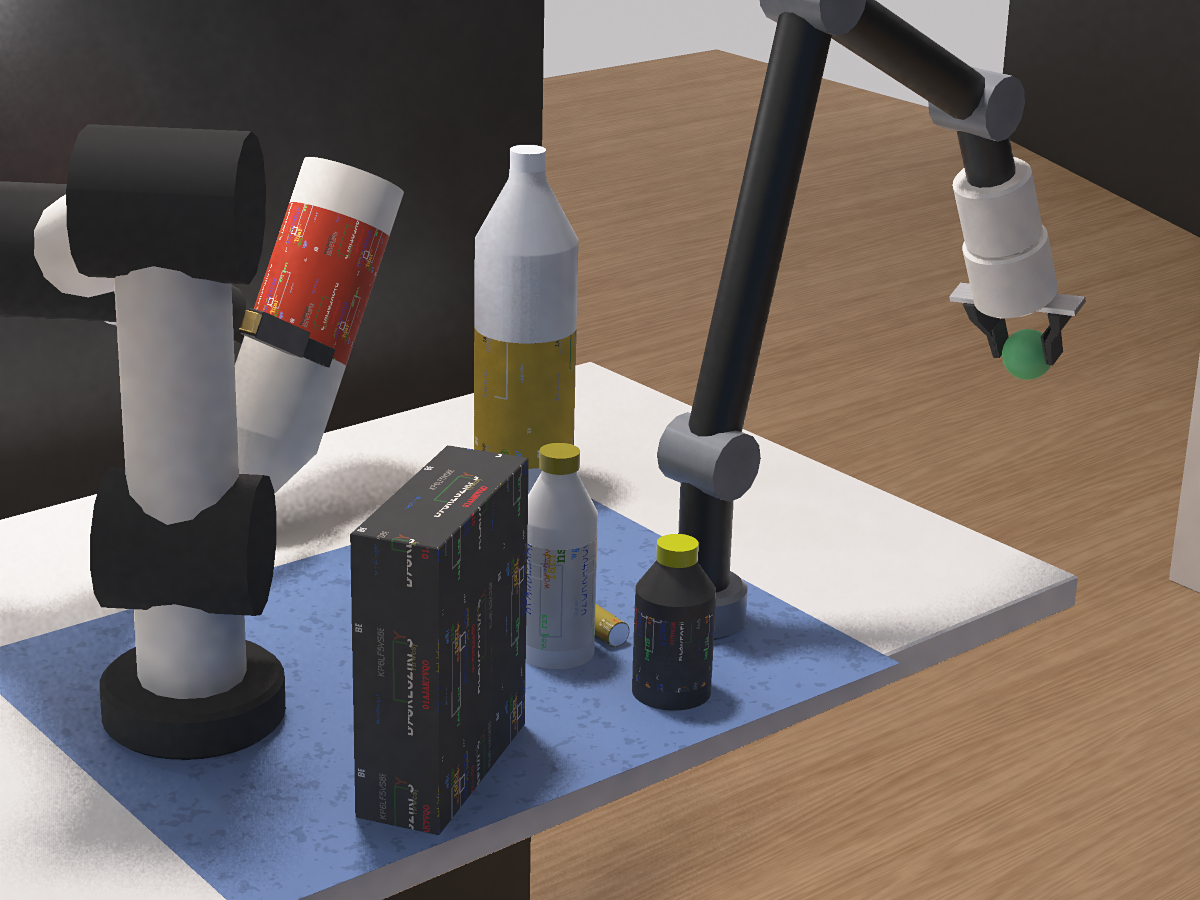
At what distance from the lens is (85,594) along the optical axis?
1.789 meters

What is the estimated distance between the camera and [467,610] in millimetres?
1463

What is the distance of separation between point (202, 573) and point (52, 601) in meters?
0.312

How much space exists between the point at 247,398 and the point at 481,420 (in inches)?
8.34

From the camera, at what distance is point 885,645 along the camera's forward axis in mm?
1743

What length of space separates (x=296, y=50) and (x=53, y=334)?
0.344 metres

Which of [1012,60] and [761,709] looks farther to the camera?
[1012,60]

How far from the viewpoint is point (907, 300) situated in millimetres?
5448

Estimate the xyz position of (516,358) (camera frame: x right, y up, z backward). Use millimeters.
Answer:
(-71, 77, -1905)

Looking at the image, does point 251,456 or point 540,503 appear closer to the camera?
point 540,503

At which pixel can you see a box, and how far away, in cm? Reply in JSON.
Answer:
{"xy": [438, 636], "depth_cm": 142.0}

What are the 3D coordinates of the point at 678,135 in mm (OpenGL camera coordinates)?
(238, 954, -6837)

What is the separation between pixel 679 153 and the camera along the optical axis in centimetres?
664.5

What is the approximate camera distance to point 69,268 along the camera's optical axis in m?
1.559

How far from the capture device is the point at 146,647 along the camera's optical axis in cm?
156.2

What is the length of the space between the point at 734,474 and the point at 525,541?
0.215 metres

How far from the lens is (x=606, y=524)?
6.357ft
